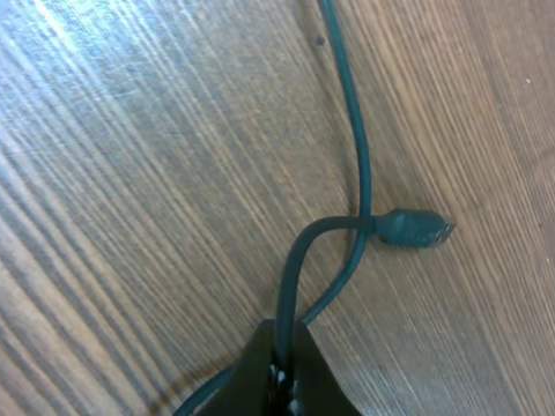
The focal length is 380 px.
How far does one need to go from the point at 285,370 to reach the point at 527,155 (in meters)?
0.16

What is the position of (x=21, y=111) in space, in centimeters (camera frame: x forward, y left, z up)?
(11.0, 7.5, 2.8)

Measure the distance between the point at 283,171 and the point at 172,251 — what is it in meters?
0.05

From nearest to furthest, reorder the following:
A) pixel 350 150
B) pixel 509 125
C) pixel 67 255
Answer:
pixel 67 255 < pixel 350 150 < pixel 509 125

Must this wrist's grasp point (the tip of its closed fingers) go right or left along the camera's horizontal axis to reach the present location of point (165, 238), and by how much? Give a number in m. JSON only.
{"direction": "left", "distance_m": 0.039}

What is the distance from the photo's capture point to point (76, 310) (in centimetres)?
12.1

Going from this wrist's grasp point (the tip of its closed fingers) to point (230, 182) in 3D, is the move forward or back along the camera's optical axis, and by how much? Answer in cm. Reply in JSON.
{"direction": "forward", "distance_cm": 3.6}

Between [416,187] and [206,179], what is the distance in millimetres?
87

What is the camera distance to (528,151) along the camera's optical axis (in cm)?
17.3

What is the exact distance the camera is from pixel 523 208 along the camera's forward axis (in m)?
0.17

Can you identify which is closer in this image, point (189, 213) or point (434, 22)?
point (189, 213)

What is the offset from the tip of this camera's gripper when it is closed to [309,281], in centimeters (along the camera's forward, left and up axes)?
(5.0, -1.1, 0.6)

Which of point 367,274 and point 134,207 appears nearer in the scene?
point 134,207

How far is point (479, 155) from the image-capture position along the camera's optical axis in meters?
0.16

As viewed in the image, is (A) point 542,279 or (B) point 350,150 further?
(A) point 542,279

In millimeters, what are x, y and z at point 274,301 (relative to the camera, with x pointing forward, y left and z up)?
(141, 1, -35)

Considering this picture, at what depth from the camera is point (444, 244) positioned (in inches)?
6.42

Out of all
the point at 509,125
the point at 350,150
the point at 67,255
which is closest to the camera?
the point at 67,255

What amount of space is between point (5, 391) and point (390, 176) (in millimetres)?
152

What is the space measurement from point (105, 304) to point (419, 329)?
128 millimetres

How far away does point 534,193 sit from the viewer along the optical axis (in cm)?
17.7

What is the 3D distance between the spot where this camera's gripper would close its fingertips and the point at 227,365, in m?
0.05

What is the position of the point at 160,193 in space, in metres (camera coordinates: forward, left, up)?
(0.125, 0.039, 0.005)

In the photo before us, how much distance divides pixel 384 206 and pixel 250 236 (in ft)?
0.19

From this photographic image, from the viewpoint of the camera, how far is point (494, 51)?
0.526 feet

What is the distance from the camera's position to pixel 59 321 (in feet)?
0.39

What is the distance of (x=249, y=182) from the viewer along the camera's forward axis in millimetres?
133
